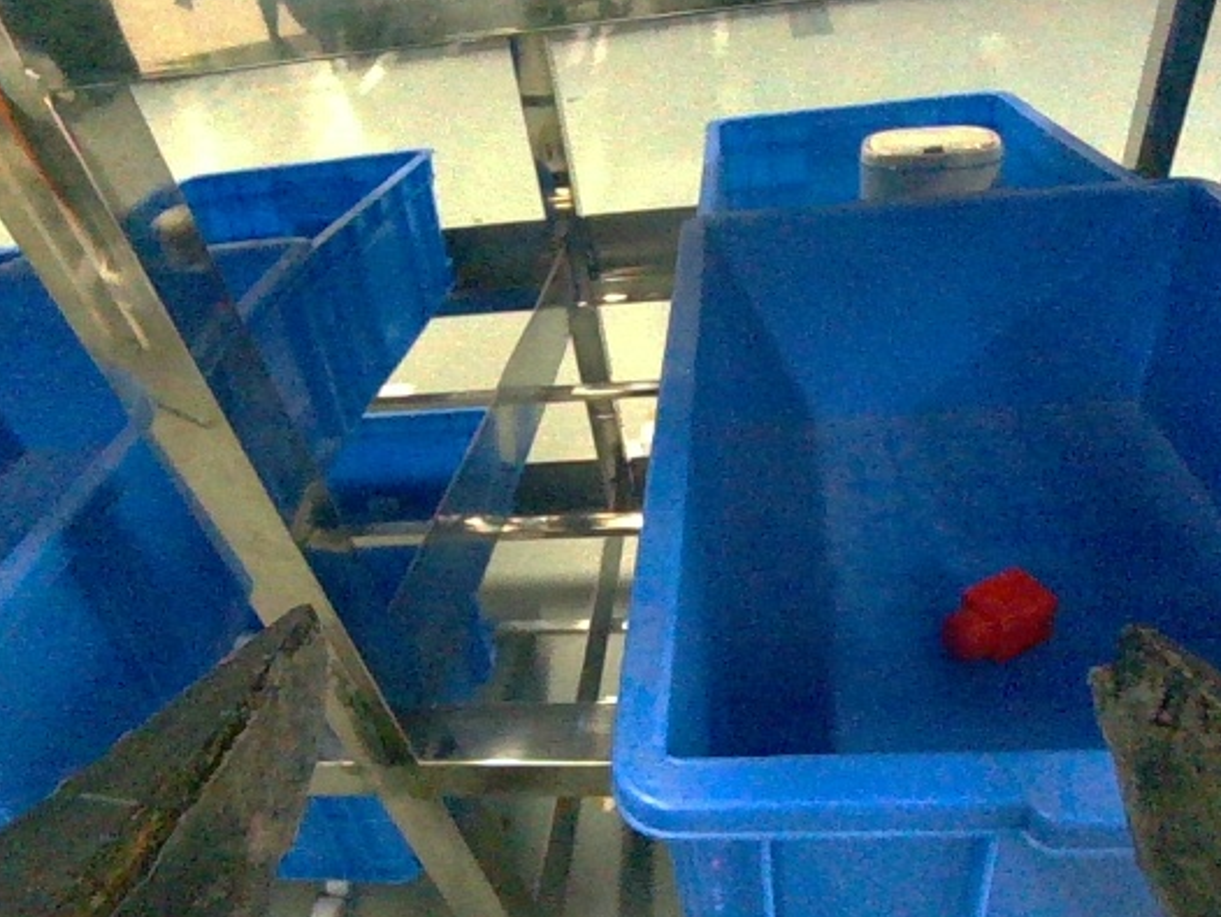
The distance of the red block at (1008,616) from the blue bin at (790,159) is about 68.2 centimetres.
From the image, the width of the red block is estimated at 4.1 centimetres.
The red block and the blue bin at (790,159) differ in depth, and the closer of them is the red block.
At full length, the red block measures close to 6.4 centimetres.
